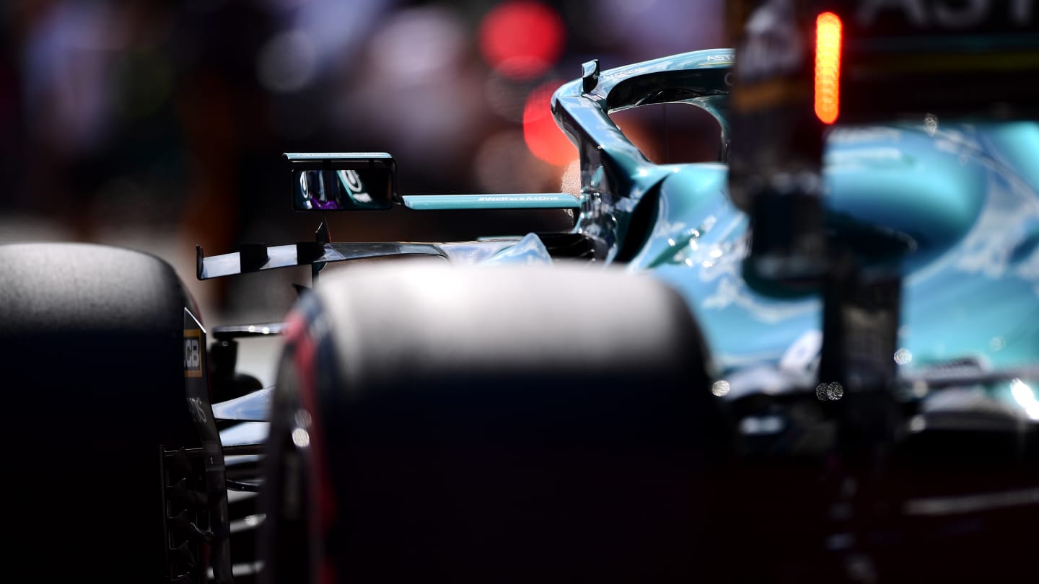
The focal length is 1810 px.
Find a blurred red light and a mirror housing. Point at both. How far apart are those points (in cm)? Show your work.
Blurred red light: at (828, 68), depth ≈ 198.0 cm
Mirror housing: at (343, 181), depth ≈ 306.8 cm
Gap across the image ≈ 64.1 cm
Depth gap = 306.8 - 198.0 = 108.8 cm
Total distance = √(gap across the image² + depth gap²) = √(64.1² + 108.8²) = 126.3 cm
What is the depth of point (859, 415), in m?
2.063
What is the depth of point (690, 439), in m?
2.045
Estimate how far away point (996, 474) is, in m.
2.063
